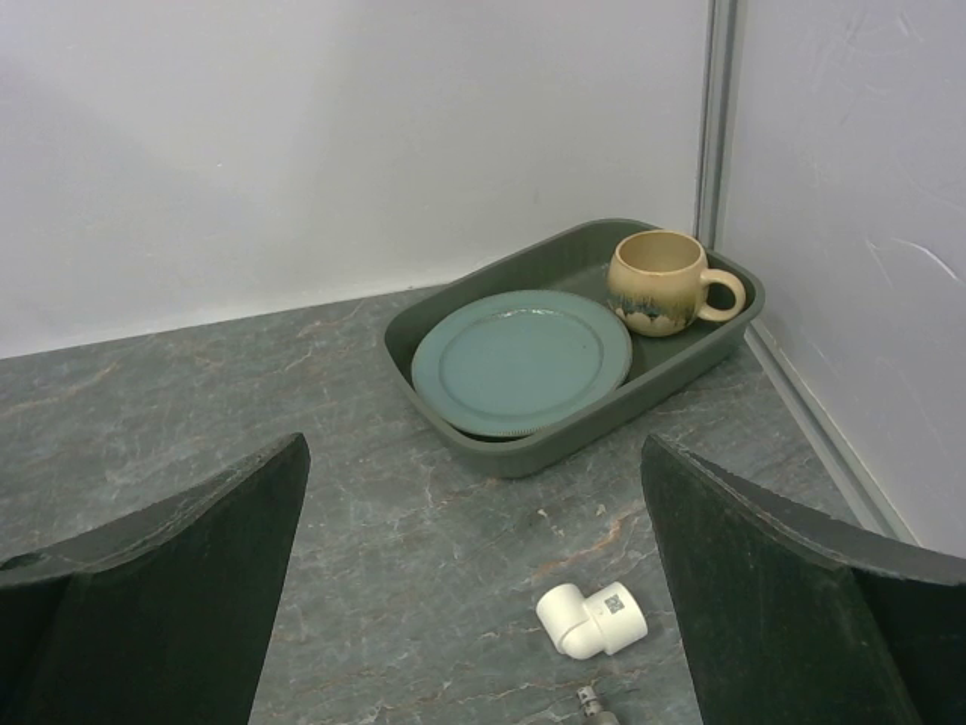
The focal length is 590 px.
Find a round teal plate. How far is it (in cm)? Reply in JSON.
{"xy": [515, 361], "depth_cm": 60.0}
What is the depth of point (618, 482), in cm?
49.4
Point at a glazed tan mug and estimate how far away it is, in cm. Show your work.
Pixel: (658, 275)
Edges: (609, 295), (716, 268)
Apparent span = √((716 - 609)² + (295 - 268)²) = 110 px
Real span ≈ 10.4 cm
Distance = focal length × real span / apparent span = 590 × 10.4 / 110 = 55.8 cm
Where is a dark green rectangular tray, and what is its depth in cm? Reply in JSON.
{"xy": [568, 263], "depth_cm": 71.4}
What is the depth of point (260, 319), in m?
0.789
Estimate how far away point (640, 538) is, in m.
0.452
